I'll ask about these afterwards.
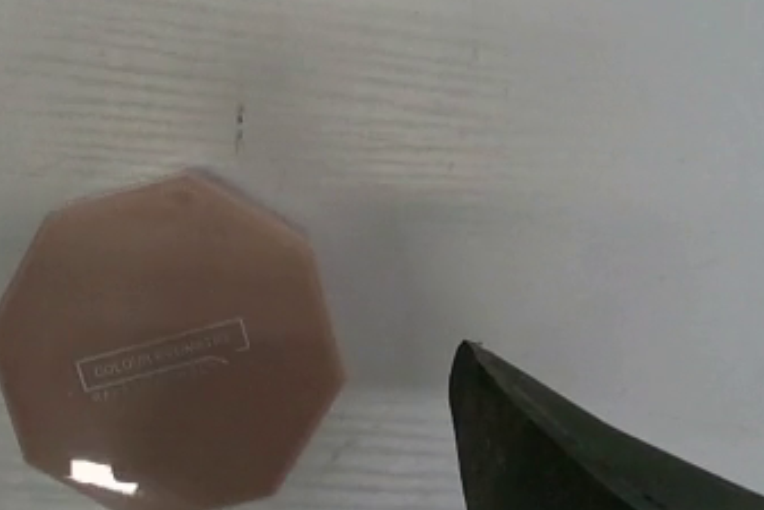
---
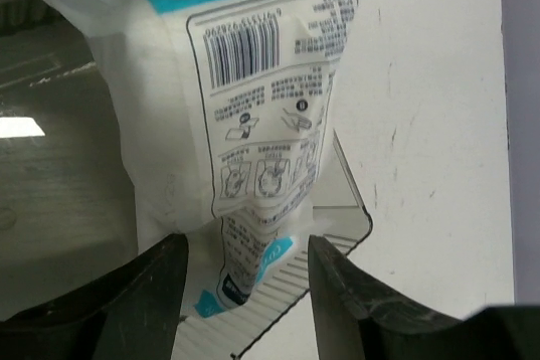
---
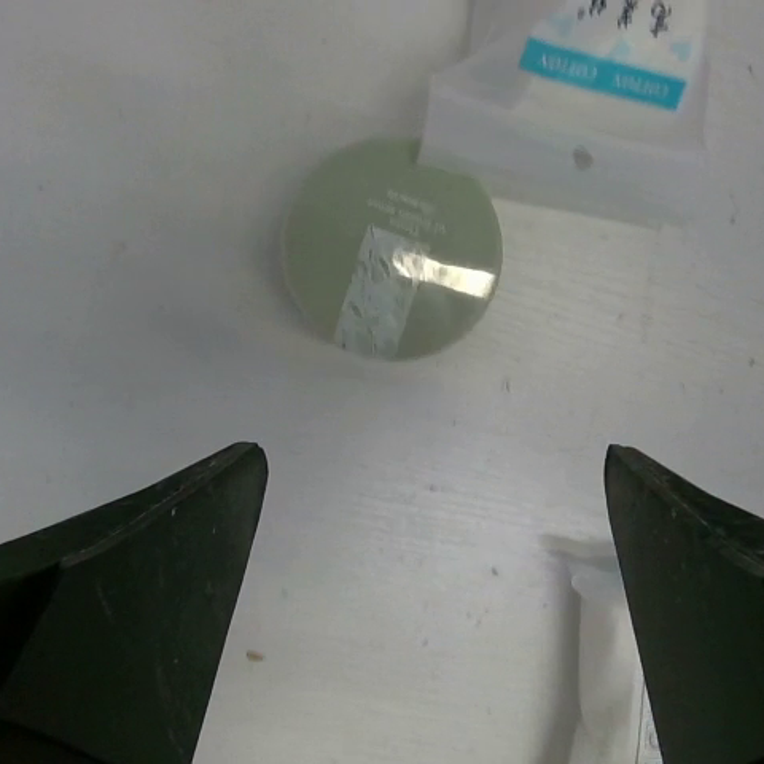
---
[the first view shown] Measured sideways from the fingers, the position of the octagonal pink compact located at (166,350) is 9 millimetres left.
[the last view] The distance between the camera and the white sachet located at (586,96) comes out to 209 millimetres.
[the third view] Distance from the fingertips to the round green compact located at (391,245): 91 millimetres.
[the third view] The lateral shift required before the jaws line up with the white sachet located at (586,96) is 49 millimetres right.
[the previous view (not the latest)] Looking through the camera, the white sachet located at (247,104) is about 103 millimetres away.
